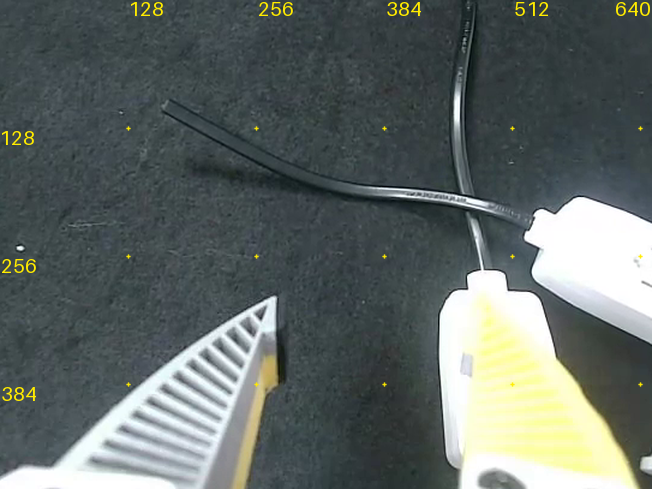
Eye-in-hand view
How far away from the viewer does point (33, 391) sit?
About 16.8 cm.
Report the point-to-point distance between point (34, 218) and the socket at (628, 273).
About 19.2 cm apart.
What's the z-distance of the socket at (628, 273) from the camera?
The socket at (628, 273) sits about 16.6 cm away.
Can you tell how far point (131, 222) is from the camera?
18.6 cm.
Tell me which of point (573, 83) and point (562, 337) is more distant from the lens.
Point (573, 83) lies farther out.
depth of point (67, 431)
Somewhere near 16.4 cm.
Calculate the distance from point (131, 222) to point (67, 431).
Best guess: 6.8 cm.
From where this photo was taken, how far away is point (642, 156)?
About 20.2 cm from the camera.
